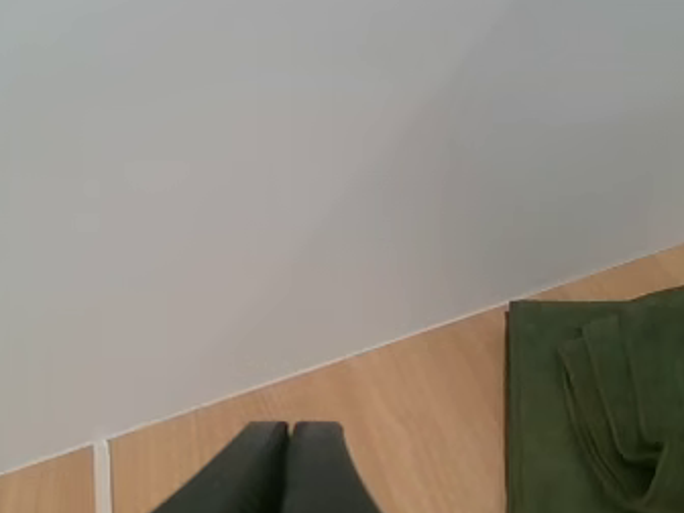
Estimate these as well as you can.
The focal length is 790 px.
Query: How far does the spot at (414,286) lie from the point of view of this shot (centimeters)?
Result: Looks like 60 cm.
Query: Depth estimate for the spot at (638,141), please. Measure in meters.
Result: 0.56 m.
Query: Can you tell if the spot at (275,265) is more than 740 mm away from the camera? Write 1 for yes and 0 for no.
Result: 0
